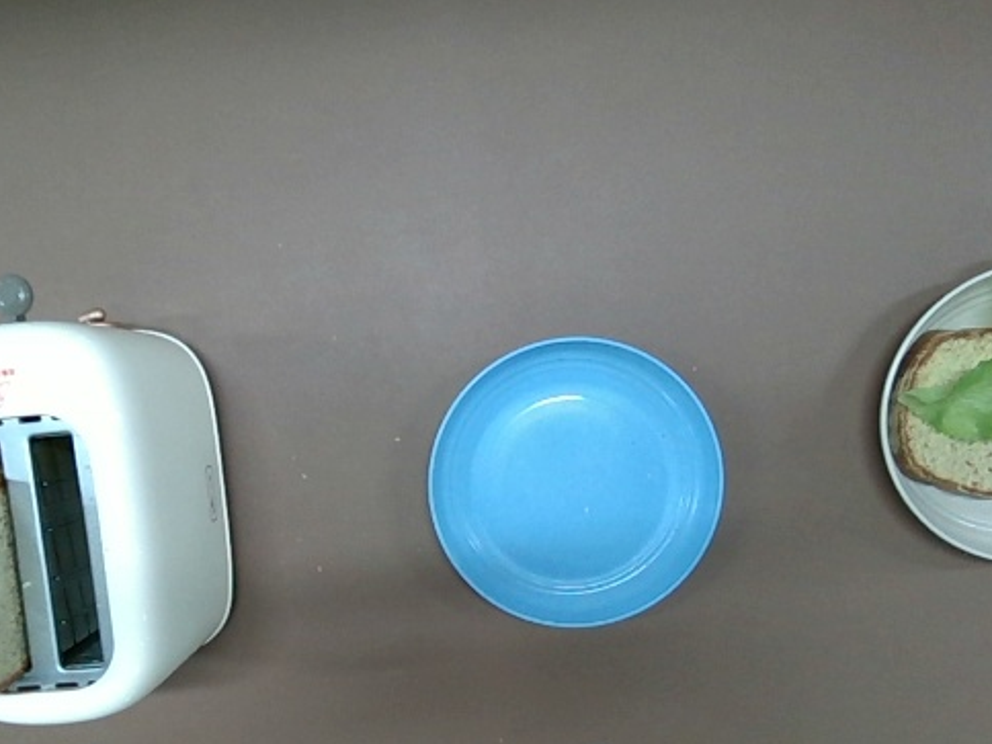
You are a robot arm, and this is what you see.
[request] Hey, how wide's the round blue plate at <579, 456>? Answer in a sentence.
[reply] The breadth of the round blue plate at <579, 456> is about 19.6 cm.
